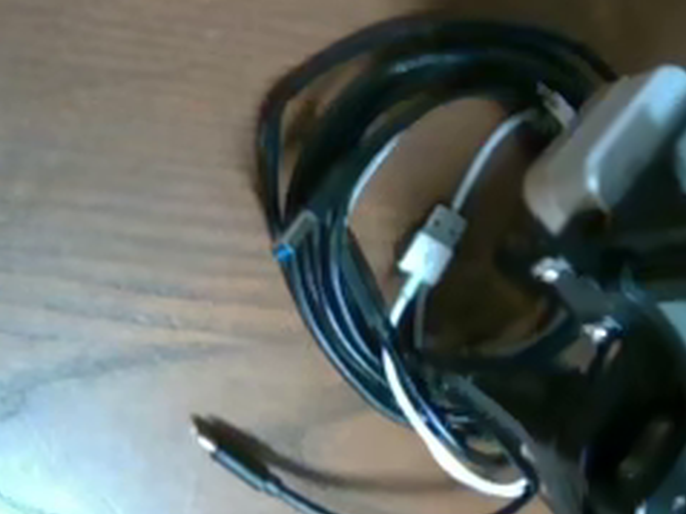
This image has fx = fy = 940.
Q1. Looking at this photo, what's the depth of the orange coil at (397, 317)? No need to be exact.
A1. No orange coil in this image

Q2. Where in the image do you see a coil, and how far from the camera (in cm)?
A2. (365, 196), 32cm

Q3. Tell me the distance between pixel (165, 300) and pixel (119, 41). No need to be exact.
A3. 8cm

